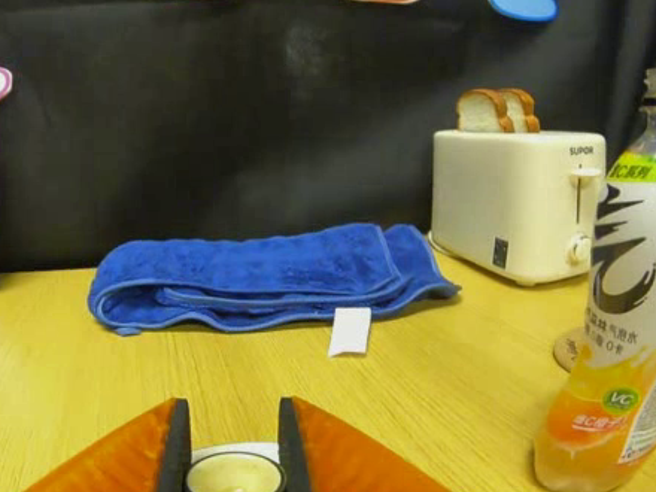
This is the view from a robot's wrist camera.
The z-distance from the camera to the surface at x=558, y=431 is 170 millimeters.
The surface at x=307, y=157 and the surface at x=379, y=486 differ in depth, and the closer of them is the surface at x=379, y=486.
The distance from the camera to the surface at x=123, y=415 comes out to 244 millimeters.
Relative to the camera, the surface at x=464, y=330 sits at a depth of 370 millimeters.
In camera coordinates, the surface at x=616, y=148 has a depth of 653 millimeters.
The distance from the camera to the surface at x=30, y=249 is 477 millimeters.
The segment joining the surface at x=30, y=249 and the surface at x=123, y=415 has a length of 342 millimeters.
